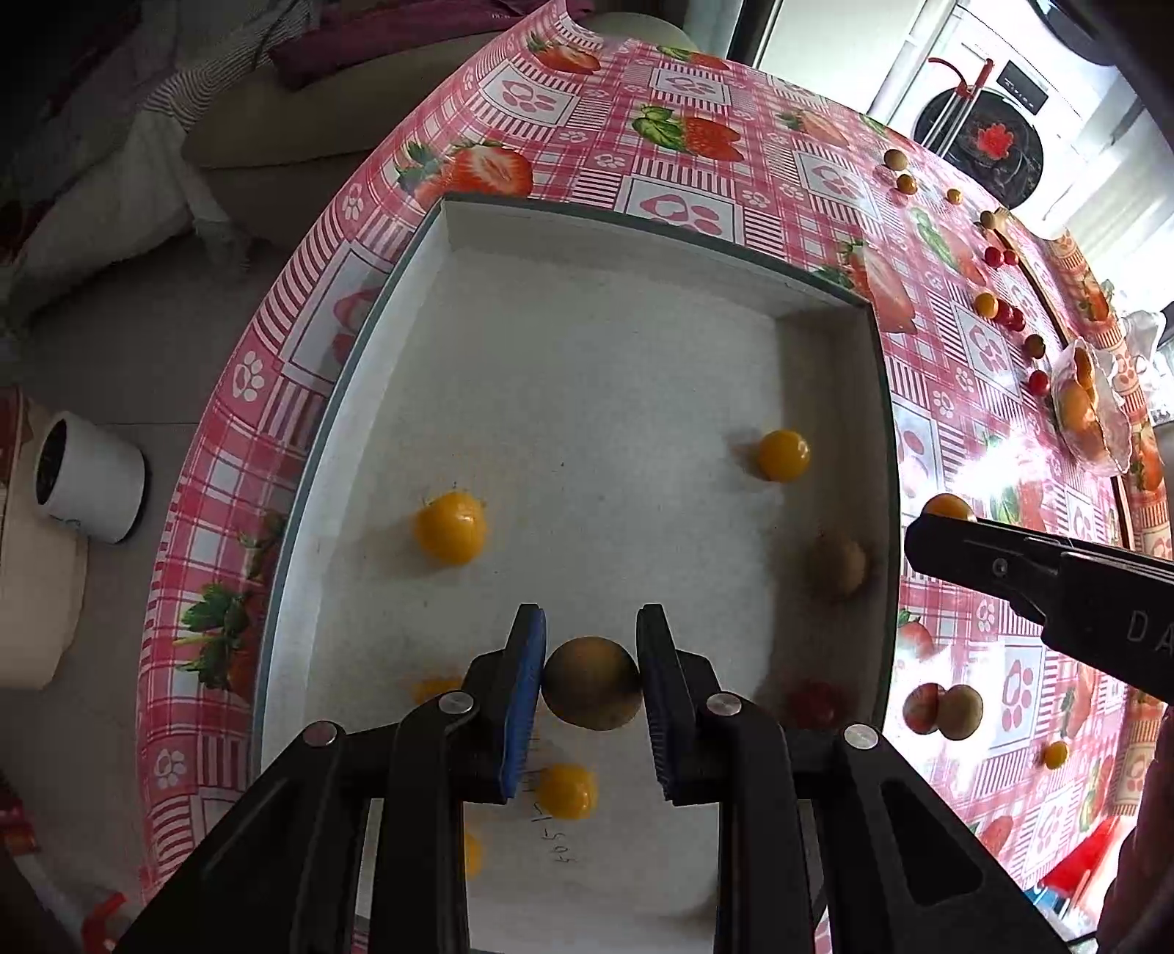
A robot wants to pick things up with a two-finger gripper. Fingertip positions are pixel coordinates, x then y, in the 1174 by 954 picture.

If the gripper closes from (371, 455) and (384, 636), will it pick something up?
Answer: No

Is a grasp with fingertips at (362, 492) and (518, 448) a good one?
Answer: No

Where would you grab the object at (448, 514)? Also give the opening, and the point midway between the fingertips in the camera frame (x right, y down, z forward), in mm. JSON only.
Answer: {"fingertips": [[410, 578], [501, 487]], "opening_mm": 45, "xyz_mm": [-47, 11, 151]}

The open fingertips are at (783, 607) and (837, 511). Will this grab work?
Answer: No

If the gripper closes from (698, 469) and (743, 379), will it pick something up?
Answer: No

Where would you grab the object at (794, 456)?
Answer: [[745, 420], [806, 503]]

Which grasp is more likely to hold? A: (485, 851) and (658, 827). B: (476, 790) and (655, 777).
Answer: B

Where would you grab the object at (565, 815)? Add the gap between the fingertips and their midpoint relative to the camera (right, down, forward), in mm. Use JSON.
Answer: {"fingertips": [[506, 793], [625, 779]], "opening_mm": 41, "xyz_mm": [-8, 98, 132]}

